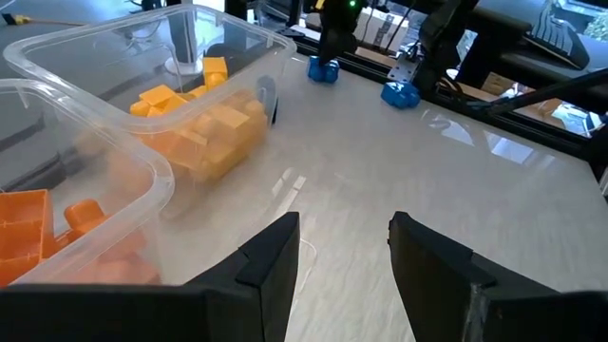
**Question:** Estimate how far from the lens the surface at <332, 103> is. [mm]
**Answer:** It's roughly 603 millimeters from the lens.

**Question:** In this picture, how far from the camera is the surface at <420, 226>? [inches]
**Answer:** 3.5 inches, roughly.

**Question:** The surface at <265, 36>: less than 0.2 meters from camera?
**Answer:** no

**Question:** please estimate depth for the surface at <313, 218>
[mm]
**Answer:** Approximately 395 millimeters.

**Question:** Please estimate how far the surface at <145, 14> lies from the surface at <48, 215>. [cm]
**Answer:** It comes to 25.9 centimeters.

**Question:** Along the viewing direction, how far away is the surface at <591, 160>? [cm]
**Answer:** About 62.2 centimeters.

